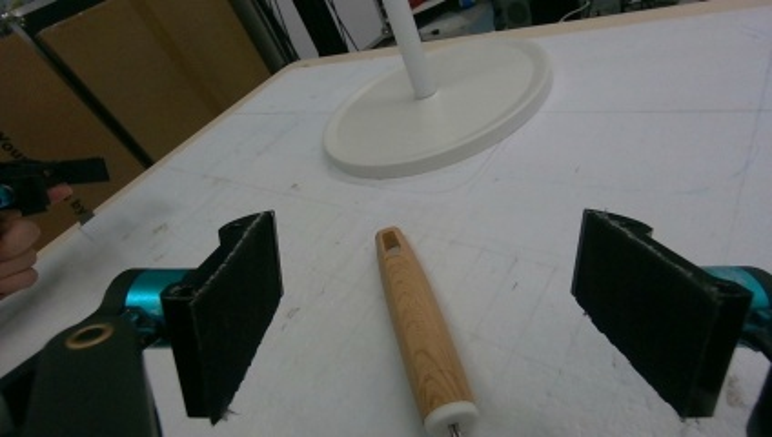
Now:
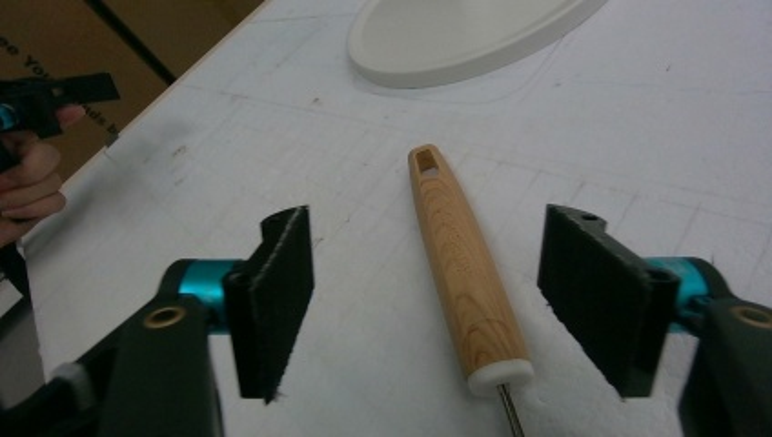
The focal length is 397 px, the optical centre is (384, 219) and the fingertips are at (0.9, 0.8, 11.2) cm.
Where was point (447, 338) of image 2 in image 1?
[408, 389]
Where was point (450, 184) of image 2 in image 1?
[410, 260]
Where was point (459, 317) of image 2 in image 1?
[417, 369]
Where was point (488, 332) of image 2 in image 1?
[441, 380]
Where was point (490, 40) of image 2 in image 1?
[444, 142]
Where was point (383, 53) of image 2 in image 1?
[354, 148]
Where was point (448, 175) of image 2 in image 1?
[409, 252]
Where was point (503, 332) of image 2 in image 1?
[453, 380]
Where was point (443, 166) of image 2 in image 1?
[404, 245]
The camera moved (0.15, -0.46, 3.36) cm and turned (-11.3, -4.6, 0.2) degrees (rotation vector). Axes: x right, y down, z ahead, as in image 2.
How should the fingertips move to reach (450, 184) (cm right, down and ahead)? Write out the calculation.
Match in image 1: (410, 260)
Lens distortion: small
Corrected for the turn = (410, 260) rotated by (11.3, 4.6, -0.2) degrees = (442, 181)
Shift in x = 442 - 450 = -8 px, too small to triangulate
Depth ≈ 17.8 cm
Right of the camera = (x - centre x) · depth / focal length = (450 - 384) · 17.8 / 397 = 3.0 cm
Down from the camera = (y - centre y) · depth / focal length = (184 - 219) · 17.8 / 397 = -1.6 cm
From the fingertips = (right, down, depth) - fingertips = (3.0, -1.6, 17.8) - (0.9, 0.8, 11.2) = (2.1, -2.4, 6.6) cm
If I closed now, would that point be between the fingertips? no
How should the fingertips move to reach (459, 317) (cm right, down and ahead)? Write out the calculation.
Match in image 1: (417, 369)
Lens distortion: small
Corrected for the turn = (417, 369) rotated by (11.3, 4.6, -0.2) degrees = (447, 286)
Shift in y = 286 - 317 = -31 px
Pixels from centre = 286 - 219 = 67 px
Depth = (focal length · move down - pixels from centre · move ahead) / shift = (397 · (-0.46) - 67 · 3.36) / (-31) = (-182.62 - 225.12) / (-31) = -407.74 / (-31) = 13.2 cm
Right of the camera = (x - centre x) · depth / focal length = (459 - 384) · 13.2 / 397 = 2.5 cm
Down from the camera = (y - centre y) · depth / focal length = (317 - 219) · 13.2 / 397 = 3.3 cm
From the fingertips = (right, down, depth) - fingertips = (2.5, 3.3, 13.2) - (0.9, 0.8, 11.2) = (1.6, 2.5, 2.0) cm
If I closed now, would that point be between the fingertips? no
